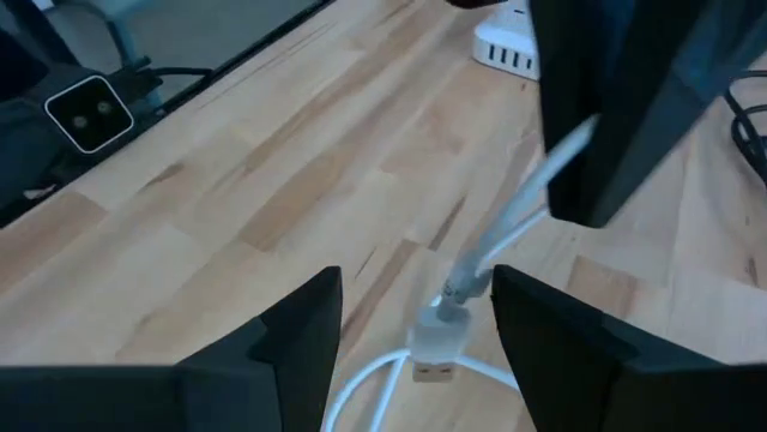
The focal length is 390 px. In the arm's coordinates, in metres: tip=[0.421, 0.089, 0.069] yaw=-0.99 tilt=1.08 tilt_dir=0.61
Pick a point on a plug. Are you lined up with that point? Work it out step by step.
Plug: at (438, 337)
Spot straight below the gripper: (418, 381)
Gap right in the picture: about 0.003 m
Gap up in the picture: about -0.014 m (as if seen from straight overhead; perspective puts the point's pixel above the landing spot)
Picture right, in the arm's axes = (cos(yaw), sin(yaw)) = (cos(-0.99), sin(-0.99)) = (0.549, -0.836)
Picture up, in the arm's axes = (-sin(yaw), cos(yaw)) = (0.836, 0.549)
Move = gap right * picture right + gap up * picture up = 0.003 * (0.549, -0.836) + (-0.014) * (0.836, 0.549) = (-0.010, -0.010) m
Goal = tip + move = (0.421, 0.089) + (-0.010, -0.010) = (0.411, 0.079) m
Distance to move = sqrt((-0.010)^2 + (-0.010)^2) = 0.014 m
Lined up (within 0.02 m)? 0.014 < 0.02, so yes
